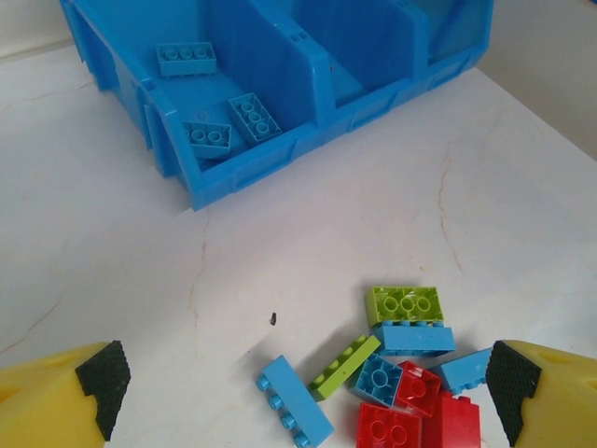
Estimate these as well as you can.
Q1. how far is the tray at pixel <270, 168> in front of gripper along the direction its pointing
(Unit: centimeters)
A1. 27.9cm

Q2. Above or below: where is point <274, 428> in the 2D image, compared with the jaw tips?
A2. below

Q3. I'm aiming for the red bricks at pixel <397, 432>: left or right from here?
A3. right

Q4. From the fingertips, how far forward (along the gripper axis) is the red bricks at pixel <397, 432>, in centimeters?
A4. 10.9cm

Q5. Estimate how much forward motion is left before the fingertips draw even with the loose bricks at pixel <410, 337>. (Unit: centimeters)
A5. 16.1cm

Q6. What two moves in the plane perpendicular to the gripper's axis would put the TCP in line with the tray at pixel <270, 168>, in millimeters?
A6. left by 32mm; down by 36mm

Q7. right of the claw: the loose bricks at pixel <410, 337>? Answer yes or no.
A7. yes

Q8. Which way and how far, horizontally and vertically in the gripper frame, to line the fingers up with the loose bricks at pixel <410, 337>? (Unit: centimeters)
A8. right by 8.9cm; down by 14.2cm

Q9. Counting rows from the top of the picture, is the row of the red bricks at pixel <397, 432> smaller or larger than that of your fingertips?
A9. larger

